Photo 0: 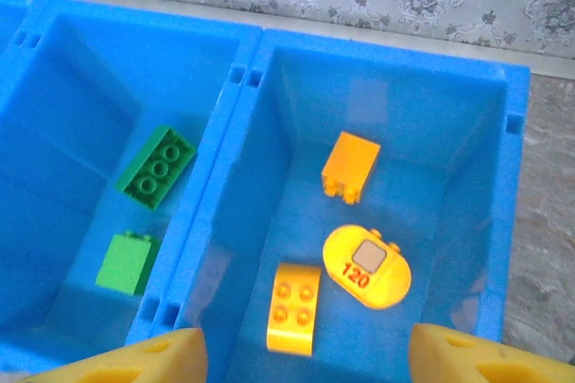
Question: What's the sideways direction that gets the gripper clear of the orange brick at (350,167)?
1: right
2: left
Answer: 2

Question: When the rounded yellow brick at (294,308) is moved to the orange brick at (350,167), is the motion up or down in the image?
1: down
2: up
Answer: 2

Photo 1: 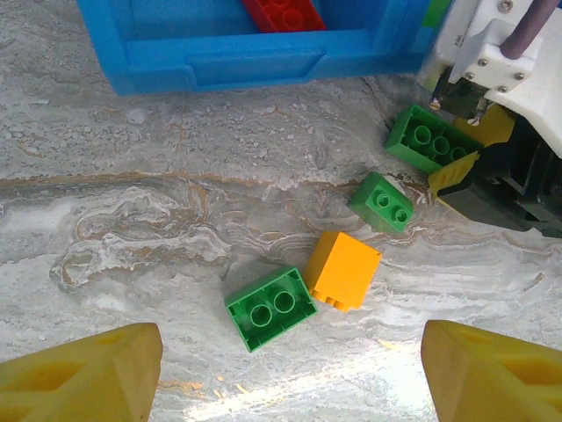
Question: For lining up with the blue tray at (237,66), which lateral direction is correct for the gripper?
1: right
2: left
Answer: 2

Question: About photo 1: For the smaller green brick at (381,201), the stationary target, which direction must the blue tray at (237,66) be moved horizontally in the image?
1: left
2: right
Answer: 2

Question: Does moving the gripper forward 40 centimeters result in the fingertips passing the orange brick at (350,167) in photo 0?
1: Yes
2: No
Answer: 1

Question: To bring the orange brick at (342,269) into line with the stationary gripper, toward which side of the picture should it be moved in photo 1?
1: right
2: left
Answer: 2

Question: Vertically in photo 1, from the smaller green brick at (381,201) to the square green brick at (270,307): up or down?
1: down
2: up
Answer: 1

